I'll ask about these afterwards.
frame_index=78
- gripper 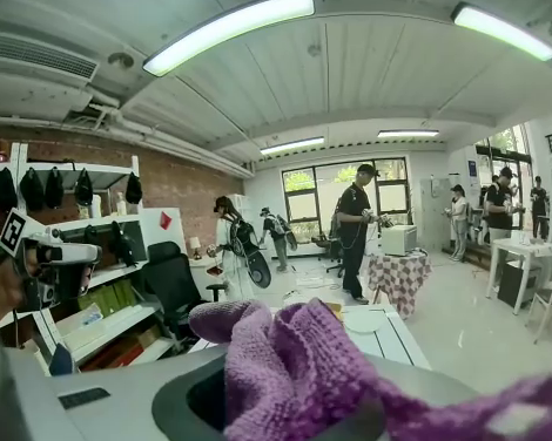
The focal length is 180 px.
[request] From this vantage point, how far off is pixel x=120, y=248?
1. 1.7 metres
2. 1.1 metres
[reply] 2
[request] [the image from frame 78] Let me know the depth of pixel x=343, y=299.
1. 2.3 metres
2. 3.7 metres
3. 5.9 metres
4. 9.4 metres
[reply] 1
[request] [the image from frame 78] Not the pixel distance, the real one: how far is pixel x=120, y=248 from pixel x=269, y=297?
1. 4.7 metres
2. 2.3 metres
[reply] 2
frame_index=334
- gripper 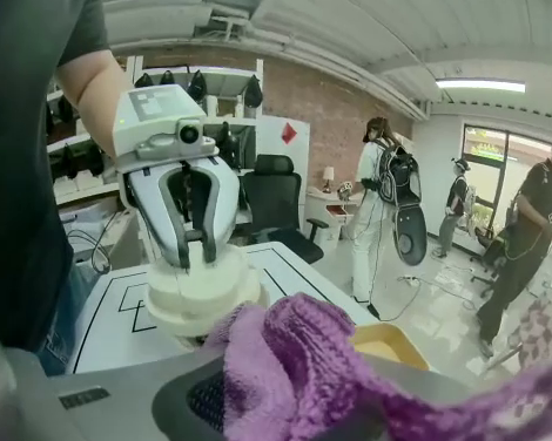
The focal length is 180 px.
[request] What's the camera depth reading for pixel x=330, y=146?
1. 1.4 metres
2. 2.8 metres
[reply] 2
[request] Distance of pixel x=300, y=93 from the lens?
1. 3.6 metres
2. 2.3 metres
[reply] 2
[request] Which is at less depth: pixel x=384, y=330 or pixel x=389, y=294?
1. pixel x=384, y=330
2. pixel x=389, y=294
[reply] 1
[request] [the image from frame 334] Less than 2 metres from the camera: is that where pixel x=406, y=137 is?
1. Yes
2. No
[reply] 2
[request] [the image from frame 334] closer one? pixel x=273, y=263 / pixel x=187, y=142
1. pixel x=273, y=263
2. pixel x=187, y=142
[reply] 2
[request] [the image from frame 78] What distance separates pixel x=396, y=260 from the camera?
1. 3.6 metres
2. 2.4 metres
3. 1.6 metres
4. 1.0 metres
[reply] 3
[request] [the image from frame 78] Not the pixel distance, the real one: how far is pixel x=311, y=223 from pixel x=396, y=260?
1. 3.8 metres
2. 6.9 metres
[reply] 1
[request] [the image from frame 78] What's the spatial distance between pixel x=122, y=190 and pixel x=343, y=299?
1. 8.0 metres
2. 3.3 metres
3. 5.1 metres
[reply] 2
